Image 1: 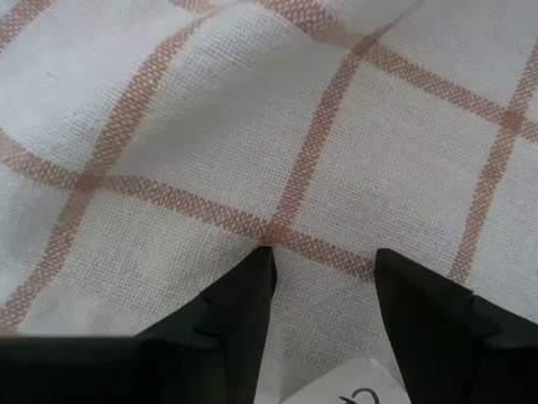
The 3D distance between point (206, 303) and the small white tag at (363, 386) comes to 6cm.
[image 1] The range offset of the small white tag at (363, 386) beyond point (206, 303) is 3cm.
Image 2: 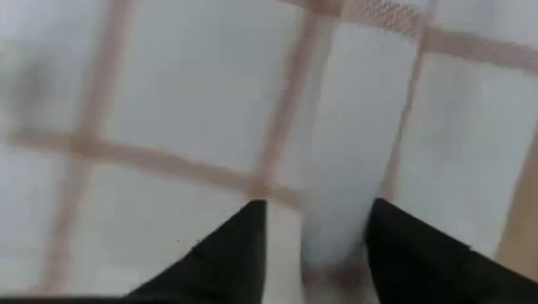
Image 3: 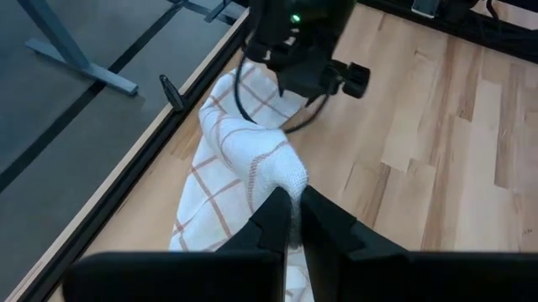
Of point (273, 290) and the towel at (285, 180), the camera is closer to point (273, 290).
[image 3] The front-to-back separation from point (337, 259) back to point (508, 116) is 45cm.
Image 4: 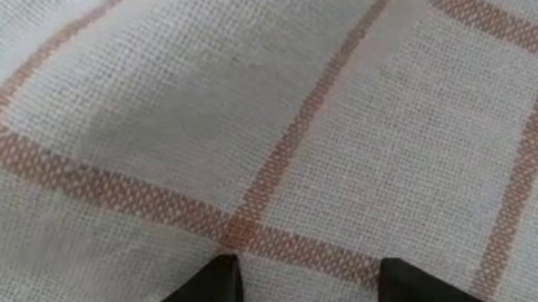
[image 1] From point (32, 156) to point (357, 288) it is 9cm.
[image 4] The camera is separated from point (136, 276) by 10cm.
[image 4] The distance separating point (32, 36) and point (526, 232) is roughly 11cm.
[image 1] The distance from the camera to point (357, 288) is 11cm.
